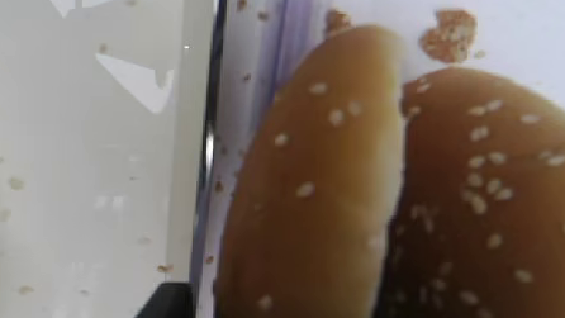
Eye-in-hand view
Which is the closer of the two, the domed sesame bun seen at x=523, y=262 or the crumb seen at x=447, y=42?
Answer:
The domed sesame bun.
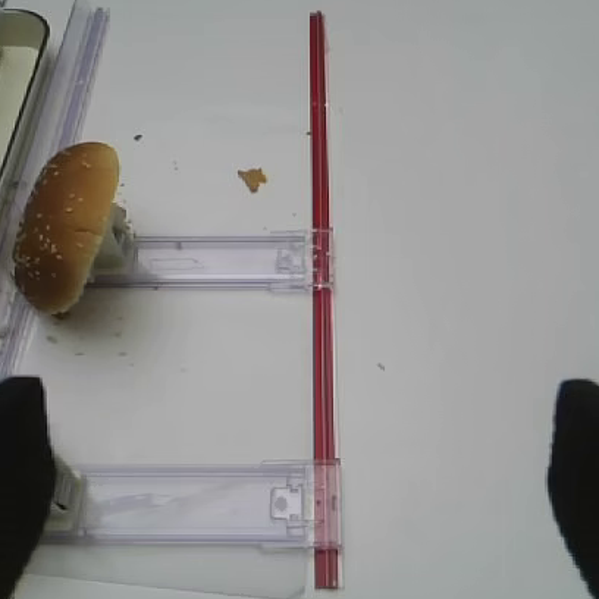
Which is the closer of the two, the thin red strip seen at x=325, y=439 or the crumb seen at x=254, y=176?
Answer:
The thin red strip.
